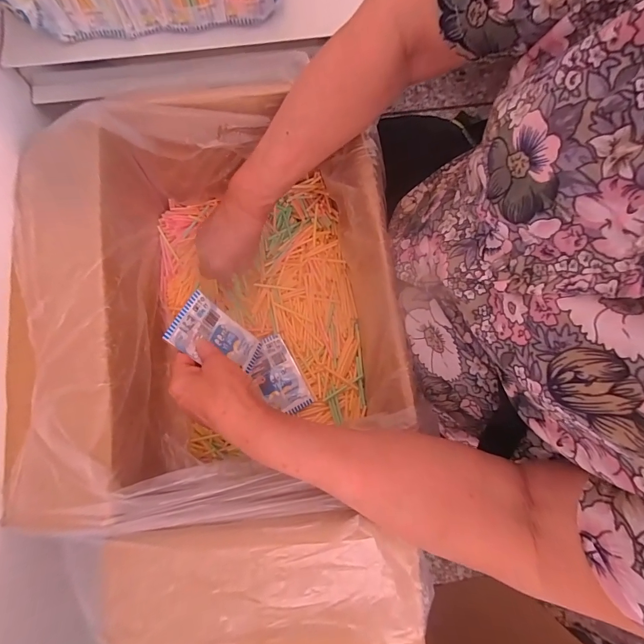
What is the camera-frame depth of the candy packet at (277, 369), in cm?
45.1
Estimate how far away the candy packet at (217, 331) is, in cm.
38.1
